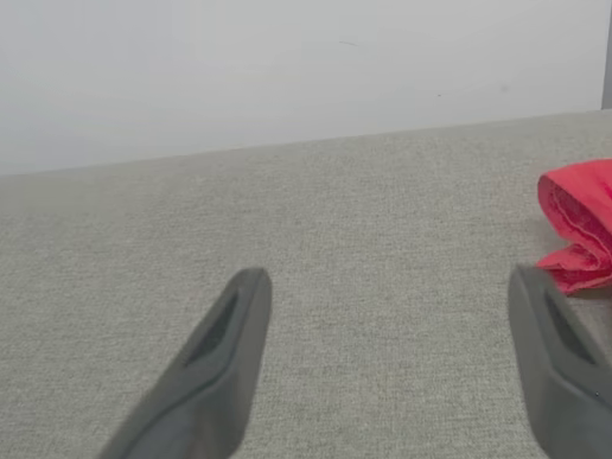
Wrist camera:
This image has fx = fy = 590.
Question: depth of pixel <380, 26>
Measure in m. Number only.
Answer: 0.556

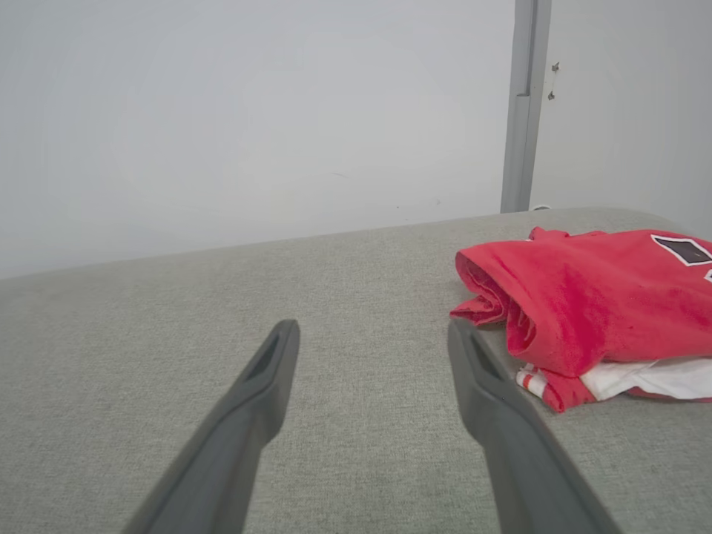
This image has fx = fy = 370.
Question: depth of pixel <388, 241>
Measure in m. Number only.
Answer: 0.387

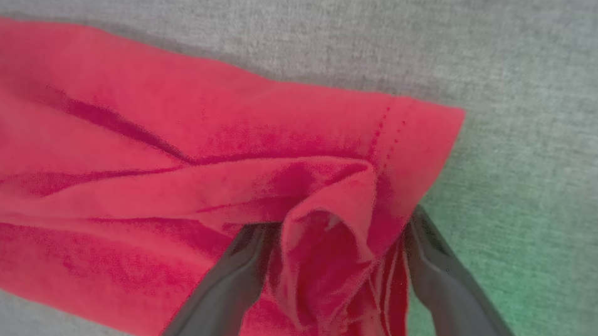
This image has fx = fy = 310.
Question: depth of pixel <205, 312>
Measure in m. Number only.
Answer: 0.067

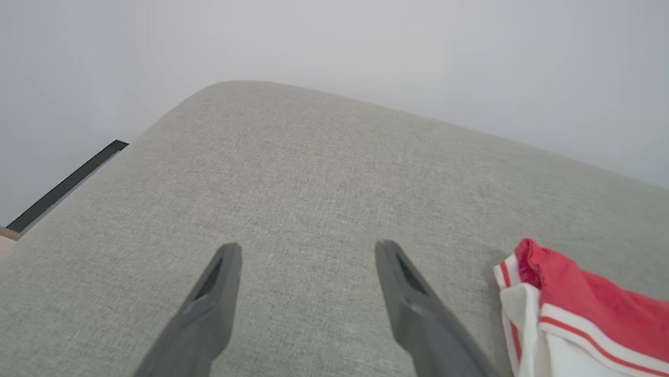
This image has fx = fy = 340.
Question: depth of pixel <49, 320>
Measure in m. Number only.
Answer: 0.176

